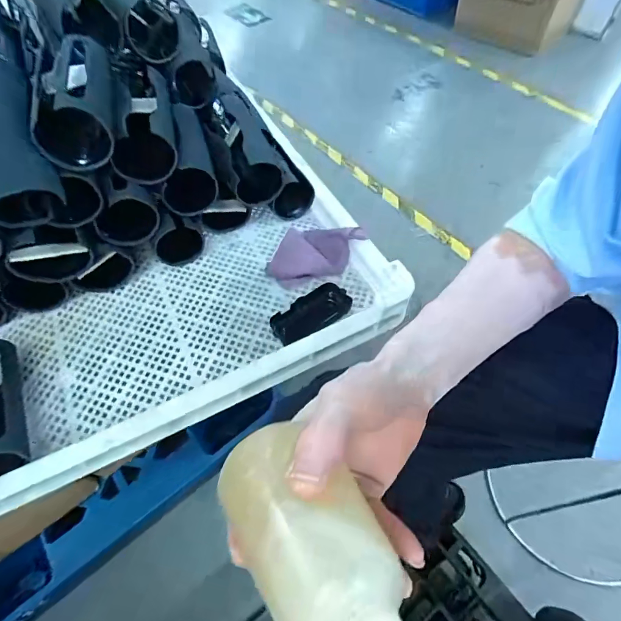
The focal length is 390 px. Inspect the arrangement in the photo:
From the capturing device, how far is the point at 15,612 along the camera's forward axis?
2.178 ft

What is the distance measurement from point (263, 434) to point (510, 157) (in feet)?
6.278

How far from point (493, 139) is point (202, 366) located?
5.587 feet

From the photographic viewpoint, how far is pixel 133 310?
0.546 m

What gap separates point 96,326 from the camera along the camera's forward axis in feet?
1.748

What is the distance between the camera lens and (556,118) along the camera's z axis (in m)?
1.548

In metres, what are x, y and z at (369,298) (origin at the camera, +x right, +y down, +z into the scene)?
(0.084, -0.017, 0.548)

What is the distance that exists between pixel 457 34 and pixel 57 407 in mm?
2455

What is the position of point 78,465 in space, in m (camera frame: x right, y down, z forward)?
(-0.247, 0.165, 0.417)

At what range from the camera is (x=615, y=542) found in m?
0.751

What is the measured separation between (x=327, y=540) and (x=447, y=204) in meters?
1.949

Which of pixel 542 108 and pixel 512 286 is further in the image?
pixel 542 108

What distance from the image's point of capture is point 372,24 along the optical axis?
2.016 meters

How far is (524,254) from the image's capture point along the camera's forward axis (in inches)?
12.76

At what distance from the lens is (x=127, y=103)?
49.6cm

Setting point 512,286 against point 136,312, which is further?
point 136,312

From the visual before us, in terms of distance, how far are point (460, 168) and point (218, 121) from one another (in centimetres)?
146.5

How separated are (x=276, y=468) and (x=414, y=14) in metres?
2.449

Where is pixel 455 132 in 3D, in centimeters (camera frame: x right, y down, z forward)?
(62.5, -77.0, 168.4)

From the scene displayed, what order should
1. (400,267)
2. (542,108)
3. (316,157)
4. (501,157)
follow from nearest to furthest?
(400,267)
(316,157)
(542,108)
(501,157)

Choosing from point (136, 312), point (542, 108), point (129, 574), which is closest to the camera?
point (136, 312)

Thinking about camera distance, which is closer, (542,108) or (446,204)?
(542,108)

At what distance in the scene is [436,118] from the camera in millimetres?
1666
